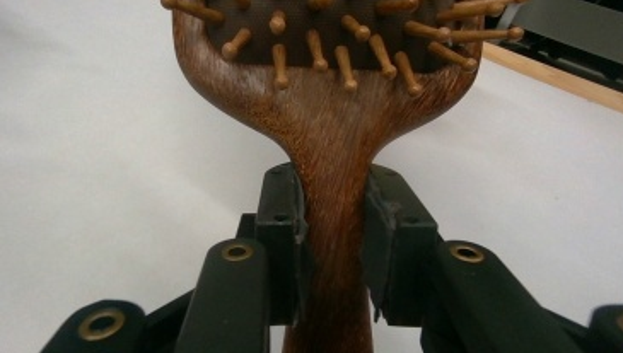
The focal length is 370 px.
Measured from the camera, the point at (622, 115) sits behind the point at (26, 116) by 11 cm.
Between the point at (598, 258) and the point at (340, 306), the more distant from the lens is the point at (598, 258).
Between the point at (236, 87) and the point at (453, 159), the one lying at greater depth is the point at (453, 159).
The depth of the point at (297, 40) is 8 cm.
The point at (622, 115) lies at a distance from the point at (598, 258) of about 20 cm.
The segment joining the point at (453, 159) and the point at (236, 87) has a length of 22 cm.
